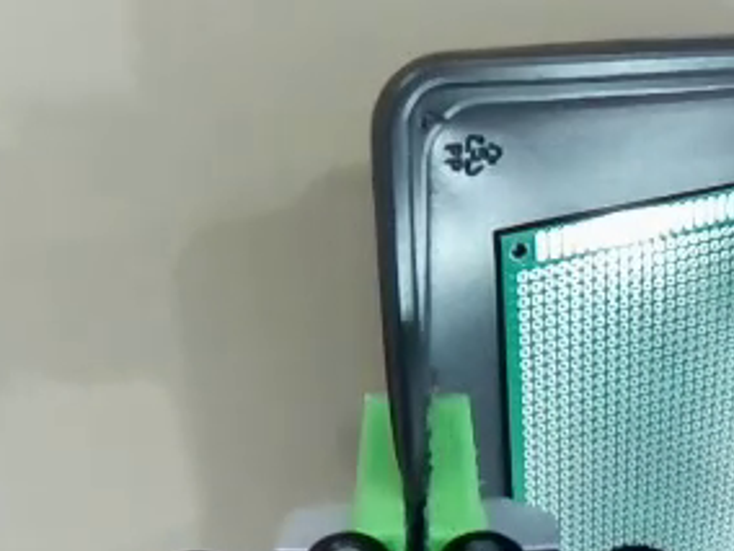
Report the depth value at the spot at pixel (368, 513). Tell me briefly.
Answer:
12.2 cm.
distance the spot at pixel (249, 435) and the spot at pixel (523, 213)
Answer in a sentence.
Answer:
My estimate is 7.3 cm.
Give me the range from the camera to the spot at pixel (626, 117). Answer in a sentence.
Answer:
The camera is 14.5 cm from the spot at pixel (626, 117).
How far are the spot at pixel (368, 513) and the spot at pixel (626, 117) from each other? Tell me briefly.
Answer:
Around 7.4 cm.
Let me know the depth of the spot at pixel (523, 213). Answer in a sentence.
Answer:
That's 14.7 cm.
